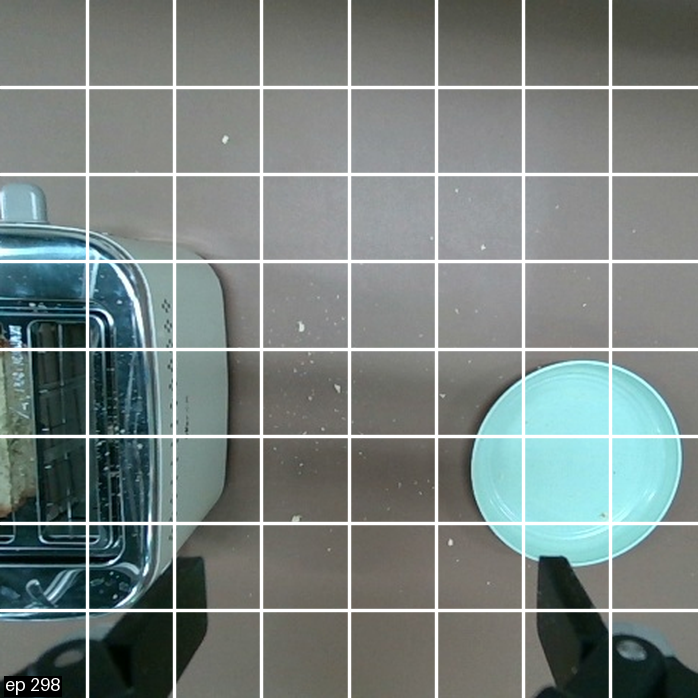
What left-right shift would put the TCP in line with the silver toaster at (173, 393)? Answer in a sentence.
To be in line with the silver toaster at (173, 393), the fingertips should slide 0.147 m to the left.
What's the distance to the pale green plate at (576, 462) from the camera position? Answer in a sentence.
The distance from the camera to the pale green plate at (576, 462) is 0.542 m.
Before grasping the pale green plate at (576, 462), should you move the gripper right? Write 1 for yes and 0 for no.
1
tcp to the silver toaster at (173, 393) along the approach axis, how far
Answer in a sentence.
The approach depth from the fingertips to the silver toaster at (173, 393) is about 0.213 m.
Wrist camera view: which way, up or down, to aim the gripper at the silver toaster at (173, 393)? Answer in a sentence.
Aiming the end effector at the silver toaster at (173, 393) requires, in the camera image, a move up.
